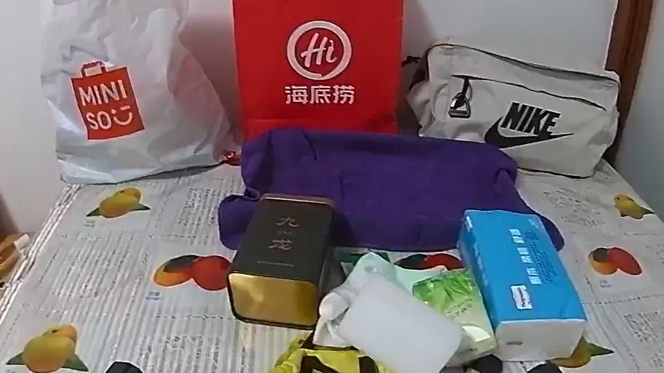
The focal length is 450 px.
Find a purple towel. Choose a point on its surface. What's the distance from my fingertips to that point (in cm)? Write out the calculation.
Where the fingertips would meet: pixel (335, 354), depth ≈ 13.1 cm
Purple towel: pixel (401, 191), depth ≈ 57.2 cm
Ahead = object depth - fingertip depth = 57.2 - 13.1 = 44.1 cm
Right of the fingertips ≈ 8.5 cm
Down from the fingertips ≈ -9.6 cm
Distance = √(ahead² + right² + down²) = √(44.1² + 8.5² + (-9.6)²) = 45.9 cm
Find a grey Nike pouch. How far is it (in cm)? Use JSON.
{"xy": [551, 115], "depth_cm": 60.2}
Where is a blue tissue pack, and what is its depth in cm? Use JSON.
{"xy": [523, 280], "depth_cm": 36.8}
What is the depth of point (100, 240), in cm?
48.3
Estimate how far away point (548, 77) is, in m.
0.60
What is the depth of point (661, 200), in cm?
69.6
